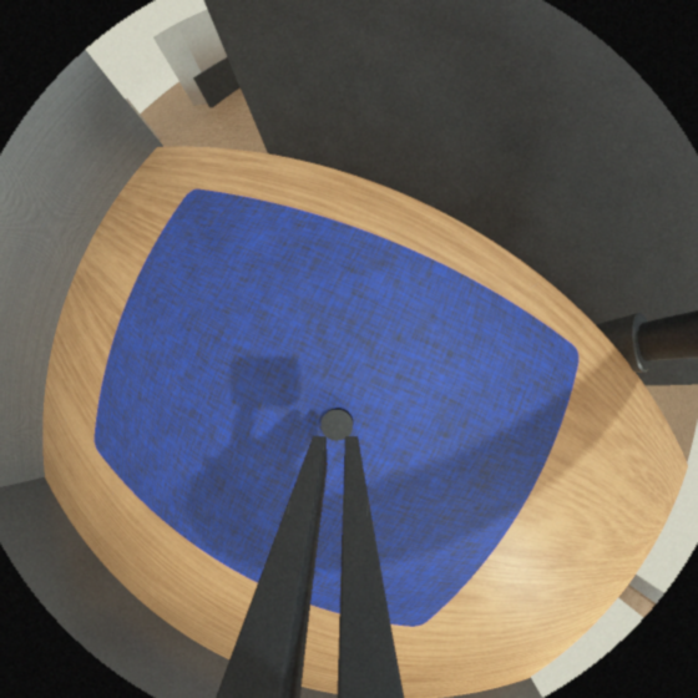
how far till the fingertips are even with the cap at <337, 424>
8.8 cm more.
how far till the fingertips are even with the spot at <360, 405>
10.4 cm more.
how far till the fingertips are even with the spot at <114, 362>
12.7 cm more.
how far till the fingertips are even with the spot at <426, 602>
3.1 cm more.
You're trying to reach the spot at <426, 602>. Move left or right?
Right, that's it.
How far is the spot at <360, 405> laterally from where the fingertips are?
Maybe 1.6 cm right.
